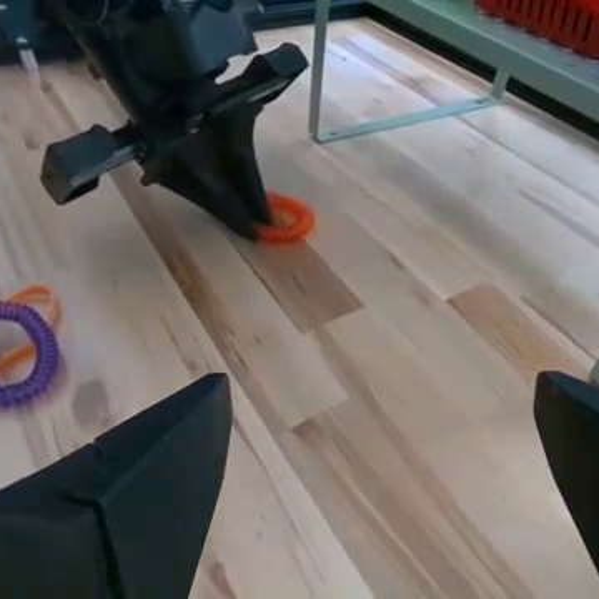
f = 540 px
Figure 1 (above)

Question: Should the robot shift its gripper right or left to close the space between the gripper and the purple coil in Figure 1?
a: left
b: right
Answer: a

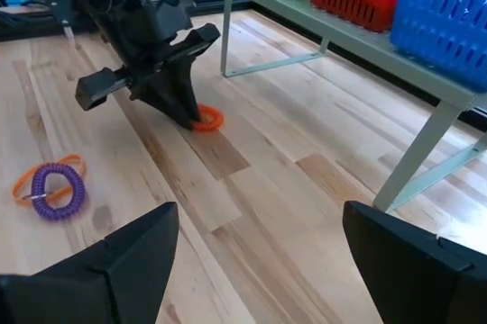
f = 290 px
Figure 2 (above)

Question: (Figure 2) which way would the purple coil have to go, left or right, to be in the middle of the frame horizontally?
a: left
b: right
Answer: b

